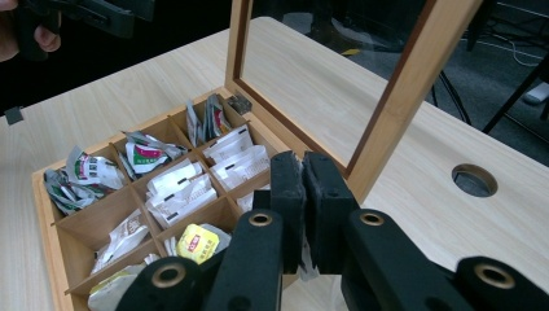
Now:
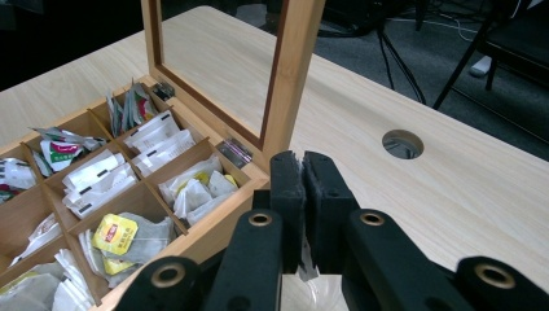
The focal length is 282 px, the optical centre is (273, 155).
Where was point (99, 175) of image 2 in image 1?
[179, 183]
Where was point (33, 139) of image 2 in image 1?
[119, 140]
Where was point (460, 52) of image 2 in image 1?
[513, 76]
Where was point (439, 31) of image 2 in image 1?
[491, 53]
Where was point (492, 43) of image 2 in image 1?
out of view
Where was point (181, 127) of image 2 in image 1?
[255, 142]
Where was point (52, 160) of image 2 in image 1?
[134, 162]
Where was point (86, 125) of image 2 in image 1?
[164, 130]
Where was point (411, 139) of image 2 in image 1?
[481, 175]
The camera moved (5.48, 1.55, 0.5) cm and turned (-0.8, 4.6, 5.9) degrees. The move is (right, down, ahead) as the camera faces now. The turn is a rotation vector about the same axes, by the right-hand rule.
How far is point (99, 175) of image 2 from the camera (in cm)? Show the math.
Same point in image 1: (179, 183)
Lens distortion: small
Without the rotation = (179, 183) rotated by (0.8, -4.6, -5.9) degrees = (157, 191)
Parallax in x = 157 - 99 = 58 px
Pixels from centre = 157 - 273 = -116 px
Depth = (focal length × move right - pixels from centre × move ahead) / parallax = (282 × 5.48 - (-116) × 0.5) / 58 = (1545.36 - (-58)) / 58 = 1603.36 / 58 = 27.6 cm
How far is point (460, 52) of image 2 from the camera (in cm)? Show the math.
Same point in image 1: (513, 76)
Lens distortion: small
Without the rotation = (513, 76) rotated by (0.8, -4.6, -5.9) degrees = (469, 55)
Parallax in x = 469 - 460 = 9 px, too small to triangulate
Depth ≈ 153.6 cm
